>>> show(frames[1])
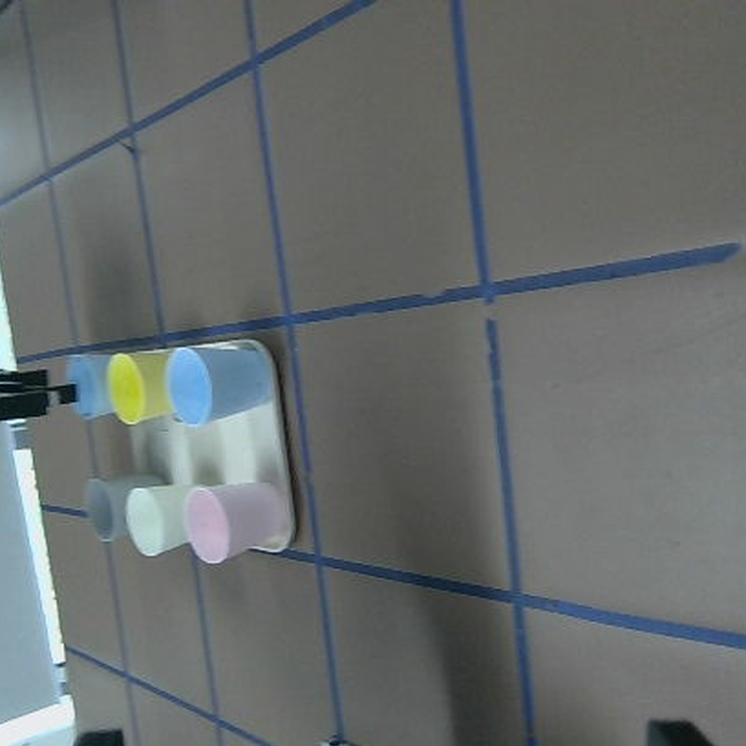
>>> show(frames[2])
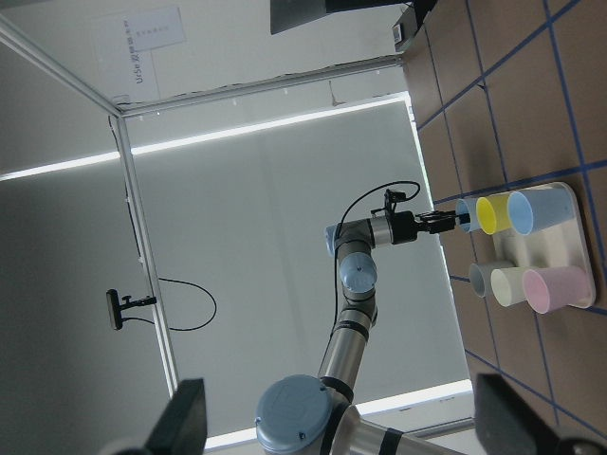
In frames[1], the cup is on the left.
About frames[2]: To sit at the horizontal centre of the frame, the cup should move left.
